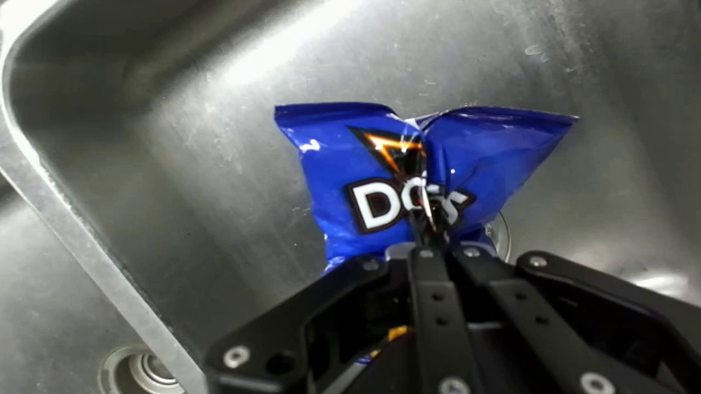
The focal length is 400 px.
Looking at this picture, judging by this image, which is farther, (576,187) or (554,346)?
(576,187)

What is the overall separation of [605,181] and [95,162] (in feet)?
1.32

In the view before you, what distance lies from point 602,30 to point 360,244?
27.7 centimetres

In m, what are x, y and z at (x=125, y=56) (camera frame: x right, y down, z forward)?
(-0.181, -0.108, 0.317)

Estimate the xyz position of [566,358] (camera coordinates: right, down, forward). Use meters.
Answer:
(0.040, 0.031, 0.076)

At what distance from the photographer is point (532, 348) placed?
0.260ft

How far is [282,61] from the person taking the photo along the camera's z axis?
337mm

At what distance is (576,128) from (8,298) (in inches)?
24.26

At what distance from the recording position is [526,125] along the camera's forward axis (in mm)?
143

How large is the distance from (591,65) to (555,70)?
26 mm

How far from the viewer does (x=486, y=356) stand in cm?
8.7

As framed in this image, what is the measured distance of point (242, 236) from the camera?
386 millimetres

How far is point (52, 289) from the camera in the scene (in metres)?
0.45

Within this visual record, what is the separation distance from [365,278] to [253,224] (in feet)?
0.95

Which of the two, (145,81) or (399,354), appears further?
(145,81)

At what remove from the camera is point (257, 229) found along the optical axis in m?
0.39

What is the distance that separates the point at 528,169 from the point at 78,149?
0.933 feet

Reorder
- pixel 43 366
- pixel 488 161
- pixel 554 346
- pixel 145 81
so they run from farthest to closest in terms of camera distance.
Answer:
pixel 43 366
pixel 145 81
pixel 488 161
pixel 554 346

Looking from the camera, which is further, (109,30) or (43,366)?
(43,366)

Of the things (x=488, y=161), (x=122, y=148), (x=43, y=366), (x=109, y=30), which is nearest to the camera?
(x=488, y=161)

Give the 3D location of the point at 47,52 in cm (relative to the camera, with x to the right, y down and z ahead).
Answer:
(-18.6, -8.5, 24.3)

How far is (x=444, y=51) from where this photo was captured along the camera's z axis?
322 mm

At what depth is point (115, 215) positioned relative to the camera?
27.8 cm
